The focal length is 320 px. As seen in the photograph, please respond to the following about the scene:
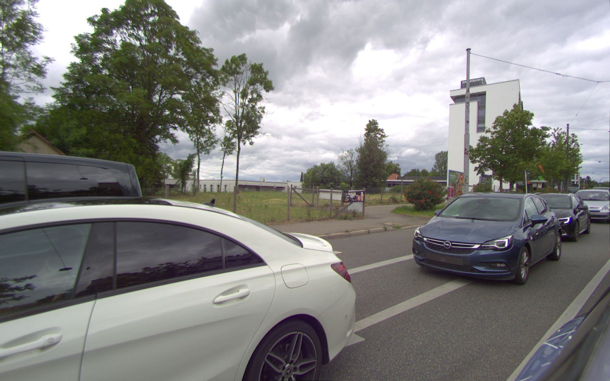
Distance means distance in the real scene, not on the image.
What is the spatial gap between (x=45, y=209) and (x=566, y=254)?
9451 mm

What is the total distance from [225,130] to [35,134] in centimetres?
2345

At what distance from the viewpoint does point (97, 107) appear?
22718 millimetres

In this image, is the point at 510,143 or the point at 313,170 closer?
the point at 510,143

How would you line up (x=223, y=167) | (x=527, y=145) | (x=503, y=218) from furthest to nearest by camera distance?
1. (x=223, y=167)
2. (x=527, y=145)
3. (x=503, y=218)

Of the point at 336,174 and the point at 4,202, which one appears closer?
the point at 4,202

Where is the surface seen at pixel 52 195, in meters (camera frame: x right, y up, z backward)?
(-1.42, -0.05, -1.81)

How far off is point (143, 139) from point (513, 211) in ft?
81.4

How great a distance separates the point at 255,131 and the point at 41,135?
16.8 meters

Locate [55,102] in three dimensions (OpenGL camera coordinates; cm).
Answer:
(-1467, 488, -1888)

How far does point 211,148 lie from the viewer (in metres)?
39.2

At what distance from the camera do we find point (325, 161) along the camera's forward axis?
5669cm

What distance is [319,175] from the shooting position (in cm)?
5493

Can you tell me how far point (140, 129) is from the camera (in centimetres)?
2477

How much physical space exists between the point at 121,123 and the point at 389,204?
66.6 ft

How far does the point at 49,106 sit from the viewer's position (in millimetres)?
18583

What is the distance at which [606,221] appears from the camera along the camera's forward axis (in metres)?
15.3

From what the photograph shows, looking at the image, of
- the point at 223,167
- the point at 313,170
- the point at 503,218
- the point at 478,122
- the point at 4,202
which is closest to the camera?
the point at 4,202

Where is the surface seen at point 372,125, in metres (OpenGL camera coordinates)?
(14.85, 12.31, -65.57)

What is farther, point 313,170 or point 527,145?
point 313,170

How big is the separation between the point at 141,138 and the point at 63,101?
17.0 ft

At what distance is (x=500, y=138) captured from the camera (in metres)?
25.6

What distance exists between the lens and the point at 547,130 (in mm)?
25489
